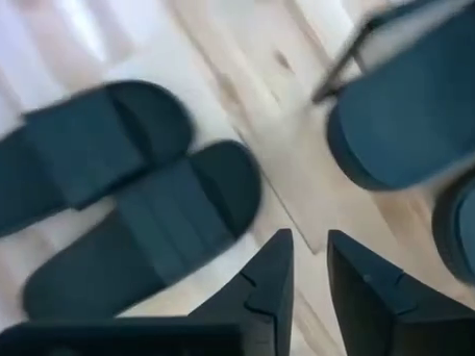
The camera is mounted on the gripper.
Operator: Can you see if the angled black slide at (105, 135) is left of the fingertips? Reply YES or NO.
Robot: YES.
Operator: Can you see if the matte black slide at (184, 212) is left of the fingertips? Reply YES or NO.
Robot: YES.
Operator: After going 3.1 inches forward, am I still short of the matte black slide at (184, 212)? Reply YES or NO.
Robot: YES.
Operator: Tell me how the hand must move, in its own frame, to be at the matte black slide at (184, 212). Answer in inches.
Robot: Left by 3.9 inches / down by 2.9 inches / forward by 7.2 inches.
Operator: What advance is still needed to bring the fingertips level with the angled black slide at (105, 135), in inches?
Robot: 8.0 inches.
